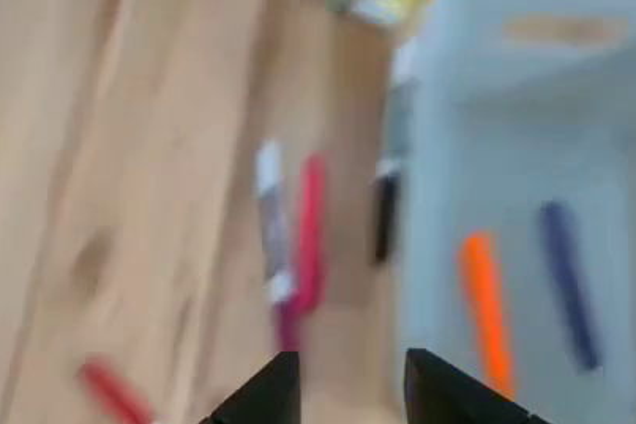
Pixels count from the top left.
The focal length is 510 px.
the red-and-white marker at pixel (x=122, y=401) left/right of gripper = left
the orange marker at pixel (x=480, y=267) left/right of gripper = right
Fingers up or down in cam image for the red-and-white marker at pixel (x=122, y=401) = down
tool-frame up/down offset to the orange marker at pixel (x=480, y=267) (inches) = down: 1
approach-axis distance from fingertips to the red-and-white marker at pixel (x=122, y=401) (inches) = 5
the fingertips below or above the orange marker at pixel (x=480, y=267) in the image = below
